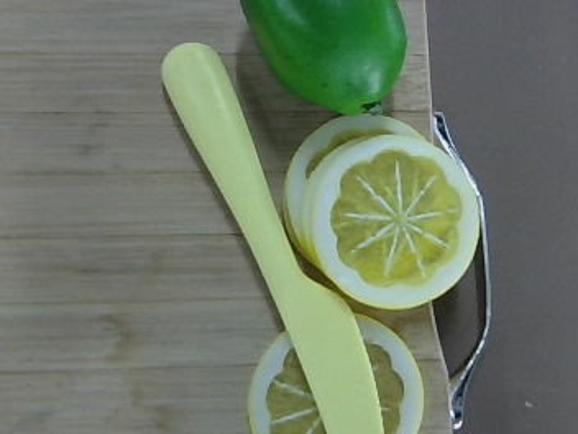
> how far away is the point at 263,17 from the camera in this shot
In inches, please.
That's 9.7in.
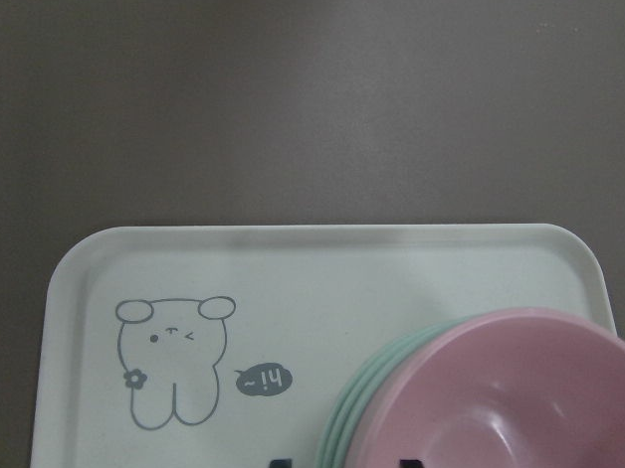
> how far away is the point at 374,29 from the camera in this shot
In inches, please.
That's 12.5in.
